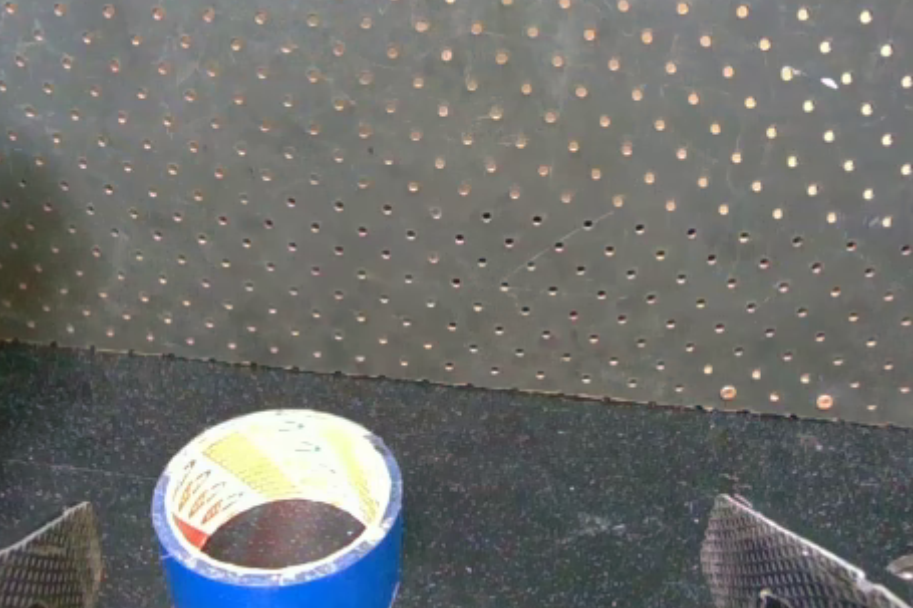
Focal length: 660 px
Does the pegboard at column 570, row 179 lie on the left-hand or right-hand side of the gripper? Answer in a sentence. In the photo, the pegboard at column 570, row 179 is found to the right of the gripper.
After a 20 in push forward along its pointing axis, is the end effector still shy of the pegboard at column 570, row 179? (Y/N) N
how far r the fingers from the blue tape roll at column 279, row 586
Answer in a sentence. Distance from the claw tips to the blue tape roll at column 279, row 586 is estimated at 12.5 cm.
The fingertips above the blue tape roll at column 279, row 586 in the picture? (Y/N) Y.
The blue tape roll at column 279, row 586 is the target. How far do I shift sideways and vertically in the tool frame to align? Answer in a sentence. In the end effector's frame, pointing the fingers straight at the blue tape roll at column 279, row 586 calls for a shift of 4.0 cm left and 10.0 cm down.
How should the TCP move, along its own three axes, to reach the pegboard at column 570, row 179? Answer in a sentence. In the end effector's own frame, reaching the pegboard at column 570, row 179 takes a move of 7.7 cm right, 2.3 cm down and 24.0 cm forward.
